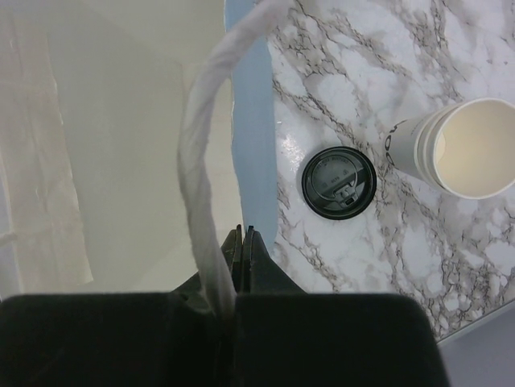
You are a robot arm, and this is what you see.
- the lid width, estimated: 0.093 metres
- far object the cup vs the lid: The lid
